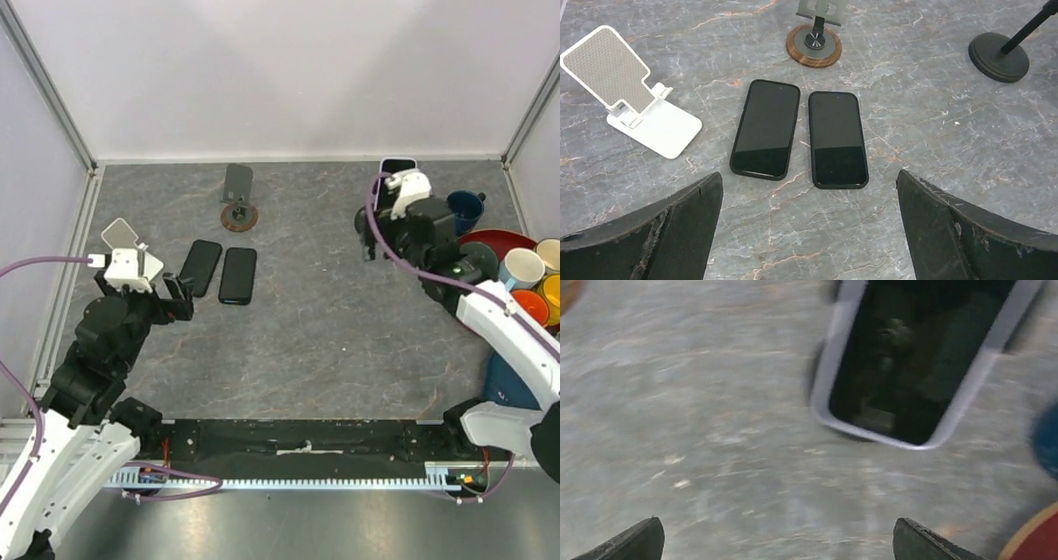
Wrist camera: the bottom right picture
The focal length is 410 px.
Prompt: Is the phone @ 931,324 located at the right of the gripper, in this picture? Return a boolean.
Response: true

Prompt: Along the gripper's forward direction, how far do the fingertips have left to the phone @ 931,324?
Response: 9.3 cm

